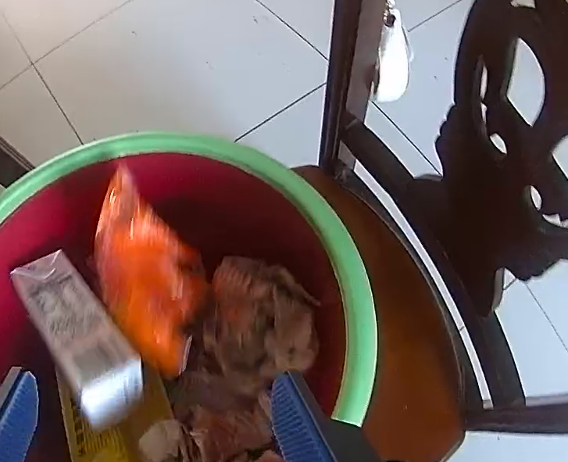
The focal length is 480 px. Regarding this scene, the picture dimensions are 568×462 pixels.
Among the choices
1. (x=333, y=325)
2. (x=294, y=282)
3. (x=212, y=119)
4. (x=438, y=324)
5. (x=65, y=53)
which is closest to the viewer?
(x=333, y=325)

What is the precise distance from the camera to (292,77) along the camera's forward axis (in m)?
1.10

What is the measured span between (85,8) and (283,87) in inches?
26.82

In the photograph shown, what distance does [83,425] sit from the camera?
26.7cm

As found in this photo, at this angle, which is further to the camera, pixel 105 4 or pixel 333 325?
pixel 105 4

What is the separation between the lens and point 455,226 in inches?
15.25

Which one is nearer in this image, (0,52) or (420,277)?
(420,277)

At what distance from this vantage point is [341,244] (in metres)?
0.24

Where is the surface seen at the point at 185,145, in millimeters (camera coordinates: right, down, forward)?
(-56, -50, 273)

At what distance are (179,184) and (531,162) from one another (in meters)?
0.23

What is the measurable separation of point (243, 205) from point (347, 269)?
0.301 feet

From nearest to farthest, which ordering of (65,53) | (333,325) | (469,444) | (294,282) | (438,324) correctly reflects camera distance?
(333,325) → (294,282) → (438,324) → (469,444) → (65,53)

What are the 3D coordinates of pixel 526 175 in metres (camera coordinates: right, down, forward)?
(0.164, -0.037, 0.290)

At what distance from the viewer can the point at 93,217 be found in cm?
30.0

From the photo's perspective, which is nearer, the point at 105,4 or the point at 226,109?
the point at 226,109

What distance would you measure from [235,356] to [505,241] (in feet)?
0.70

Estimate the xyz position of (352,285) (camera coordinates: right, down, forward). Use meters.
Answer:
(0.034, 0.026, 0.230)

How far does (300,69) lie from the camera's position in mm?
1109

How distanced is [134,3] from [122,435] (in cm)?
128.4

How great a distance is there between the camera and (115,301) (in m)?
0.26

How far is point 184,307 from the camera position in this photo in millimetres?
276

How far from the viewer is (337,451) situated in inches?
3.46

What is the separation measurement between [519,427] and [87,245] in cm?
37.9
